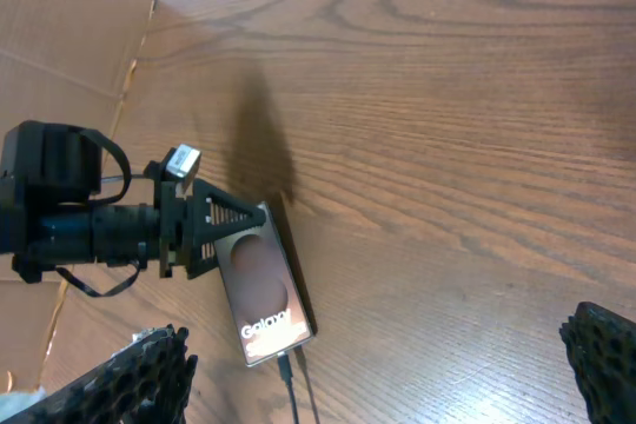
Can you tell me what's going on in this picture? A robotic gripper reaches in from the left to a small flat device with a cable on a wooden surface, with cardboard at the left side.
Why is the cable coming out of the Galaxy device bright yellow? It isn't yellow; it's black.
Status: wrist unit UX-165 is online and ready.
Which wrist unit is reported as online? The wrist unit online is UX-165.
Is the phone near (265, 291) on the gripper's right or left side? left
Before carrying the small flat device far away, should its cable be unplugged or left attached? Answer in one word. Unplugged
